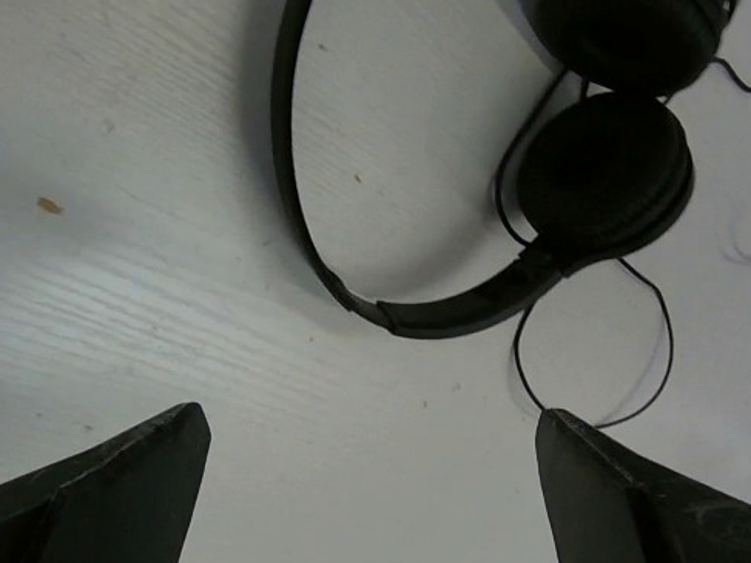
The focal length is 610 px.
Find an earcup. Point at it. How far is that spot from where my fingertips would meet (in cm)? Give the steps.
Where the fingertips would meet: at (369, 419), depth ~ 14.9 cm
Earcup: at (606, 175), depth ~ 23.5 cm
Forward = object depth - fingertip depth = 23.5 - 14.9 = 8.6 cm
Right of the fingertips ~ 8.9 cm
Down from the fingertips ~ -8.5 cm
Distance = sqrt(forward**2 + right**2 + down**2) = sqrt(8.6**2 + 8.9**2 + (-8.5)**2) = 15.0 cm
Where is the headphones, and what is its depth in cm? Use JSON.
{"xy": [640, 36], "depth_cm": 22.0}
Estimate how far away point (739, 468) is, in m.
0.589
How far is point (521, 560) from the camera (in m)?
0.430
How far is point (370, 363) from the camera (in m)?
0.274
